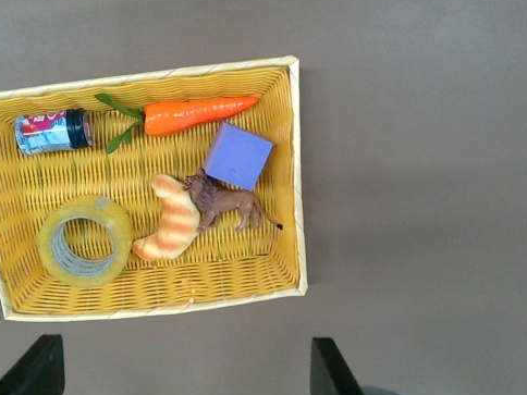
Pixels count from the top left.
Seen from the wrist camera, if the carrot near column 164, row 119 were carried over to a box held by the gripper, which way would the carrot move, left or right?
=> Right.
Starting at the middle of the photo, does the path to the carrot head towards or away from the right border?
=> Away from.
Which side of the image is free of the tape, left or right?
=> Right.
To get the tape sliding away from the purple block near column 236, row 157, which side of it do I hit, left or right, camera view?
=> Right.
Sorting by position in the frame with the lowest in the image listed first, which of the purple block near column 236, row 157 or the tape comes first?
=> The tape.
